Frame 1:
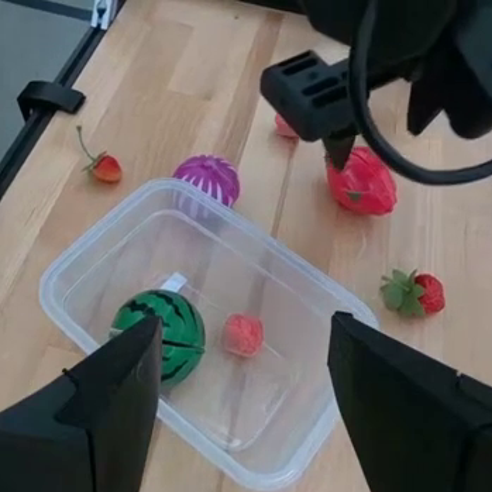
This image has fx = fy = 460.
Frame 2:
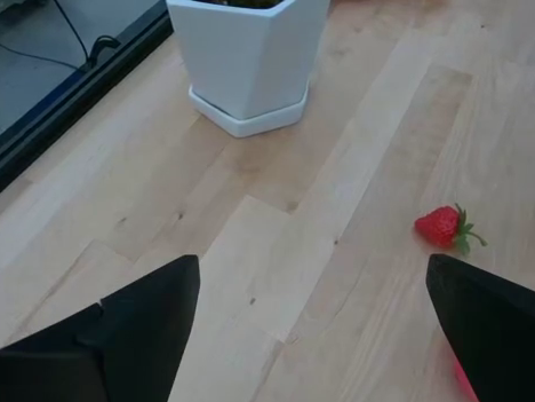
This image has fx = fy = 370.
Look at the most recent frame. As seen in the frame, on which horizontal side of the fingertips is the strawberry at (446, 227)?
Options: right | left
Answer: right
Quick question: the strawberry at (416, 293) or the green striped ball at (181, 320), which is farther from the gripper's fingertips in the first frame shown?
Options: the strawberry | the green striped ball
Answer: the strawberry
